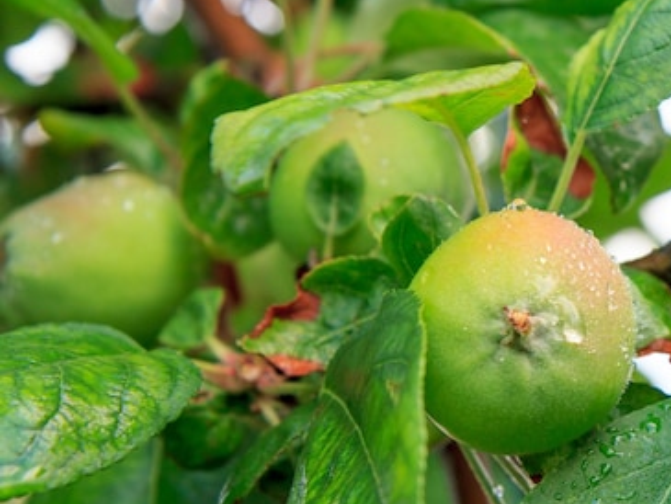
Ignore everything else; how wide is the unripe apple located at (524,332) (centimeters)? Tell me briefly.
Around 4 cm, I'd say.
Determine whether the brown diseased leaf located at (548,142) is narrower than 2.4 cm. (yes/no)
yes
